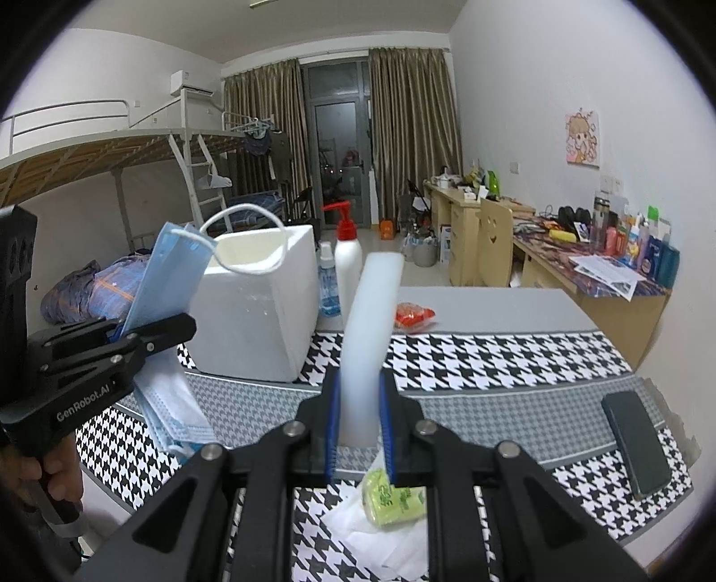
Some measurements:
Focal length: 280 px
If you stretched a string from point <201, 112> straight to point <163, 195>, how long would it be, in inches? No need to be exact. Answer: Measured point to point, point <201, 112> and point <163, 195> are 57 in apart.
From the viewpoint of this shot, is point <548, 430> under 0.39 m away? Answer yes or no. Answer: Yes
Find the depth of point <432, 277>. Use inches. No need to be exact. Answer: From where the picture was taken, point <432, 277> is about 93 in away.
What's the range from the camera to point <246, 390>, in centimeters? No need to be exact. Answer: In this image, the depth of point <246, 390> is roughly 33 cm.
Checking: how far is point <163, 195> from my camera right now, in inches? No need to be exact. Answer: Point <163, 195> appears at a camera distance of 90 in.
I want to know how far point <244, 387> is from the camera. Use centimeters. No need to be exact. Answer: In camera coordinates, point <244, 387> has a depth of 33 cm.
